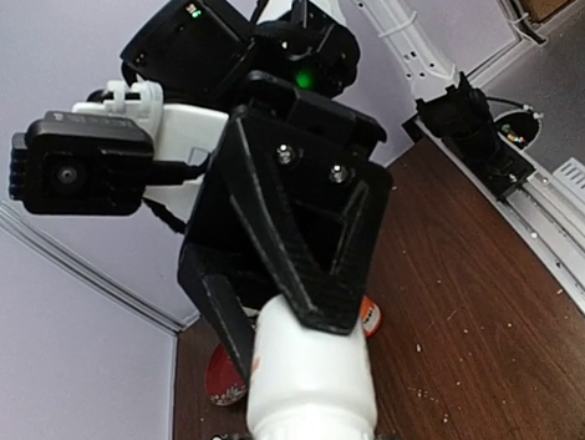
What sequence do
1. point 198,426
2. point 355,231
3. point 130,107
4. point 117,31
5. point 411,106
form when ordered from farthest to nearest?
1. point 411,106
2. point 198,426
3. point 117,31
4. point 130,107
5. point 355,231

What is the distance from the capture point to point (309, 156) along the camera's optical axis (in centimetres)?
15.0

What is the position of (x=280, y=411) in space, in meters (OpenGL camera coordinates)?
(-0.003, -0.042, -0.086)

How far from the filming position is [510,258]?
1.521ft

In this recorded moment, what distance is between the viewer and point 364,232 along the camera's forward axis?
0.138m

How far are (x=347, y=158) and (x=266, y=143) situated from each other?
0.033 meters

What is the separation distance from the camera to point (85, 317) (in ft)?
2.645

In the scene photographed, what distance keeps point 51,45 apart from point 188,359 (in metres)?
0.681

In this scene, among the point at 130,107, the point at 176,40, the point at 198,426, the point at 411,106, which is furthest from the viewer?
the point at 411,106

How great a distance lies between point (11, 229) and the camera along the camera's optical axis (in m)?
0.776

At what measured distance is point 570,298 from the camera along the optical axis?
1.234 feet

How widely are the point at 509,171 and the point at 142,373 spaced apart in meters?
0.797

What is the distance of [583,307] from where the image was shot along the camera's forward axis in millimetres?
359

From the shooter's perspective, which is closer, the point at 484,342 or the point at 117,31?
the point at 484,342

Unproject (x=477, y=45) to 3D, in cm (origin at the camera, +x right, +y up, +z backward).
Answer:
(35.1, 34.0, -70.7)

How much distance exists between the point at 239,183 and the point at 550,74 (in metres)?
0.676

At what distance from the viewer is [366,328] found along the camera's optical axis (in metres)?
0.540

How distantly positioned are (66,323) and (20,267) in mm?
154

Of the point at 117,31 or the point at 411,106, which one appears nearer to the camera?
the point at 117,31

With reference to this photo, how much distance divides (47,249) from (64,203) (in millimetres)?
815

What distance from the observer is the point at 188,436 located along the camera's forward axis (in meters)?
0.687

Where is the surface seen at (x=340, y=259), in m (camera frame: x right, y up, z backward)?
(0.014, -0.012, -0.126)
